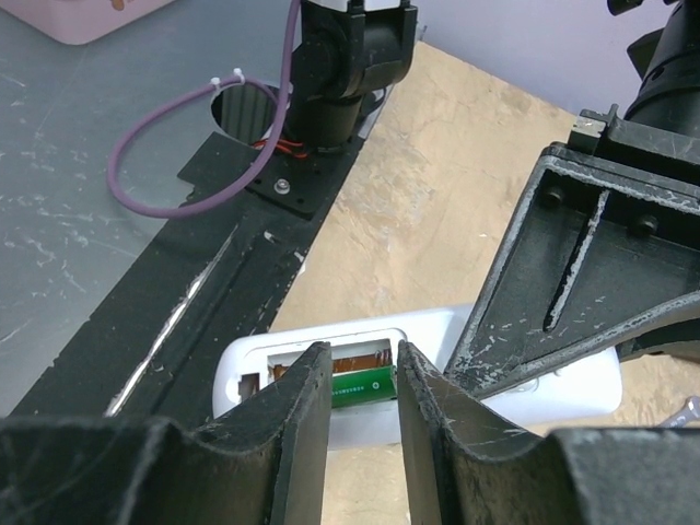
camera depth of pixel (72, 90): 42.5 centimeters
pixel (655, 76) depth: 18.6 centimeters
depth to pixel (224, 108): 46.2 centimeters
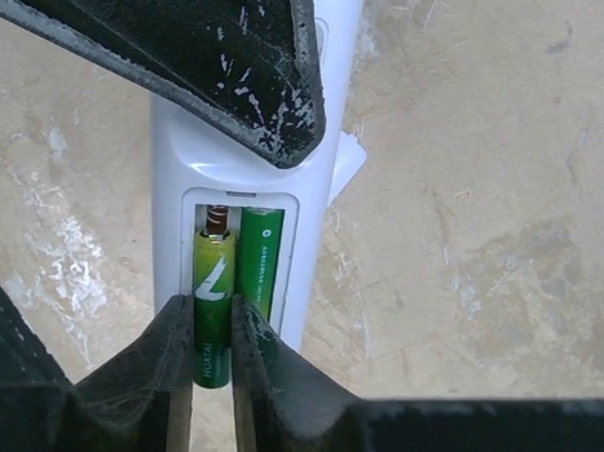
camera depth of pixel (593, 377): 38.1 centimeters
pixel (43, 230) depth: 29.2 centimeters
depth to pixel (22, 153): 28.0 centimeters
